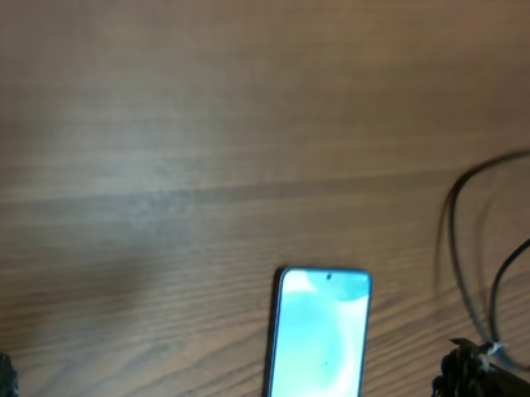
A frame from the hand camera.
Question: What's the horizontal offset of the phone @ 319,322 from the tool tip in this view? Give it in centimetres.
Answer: Right by 7.0 centimetres.

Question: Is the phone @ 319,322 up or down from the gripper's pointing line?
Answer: Down.

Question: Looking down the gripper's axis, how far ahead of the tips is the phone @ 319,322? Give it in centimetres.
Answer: 15.4 centimetres.

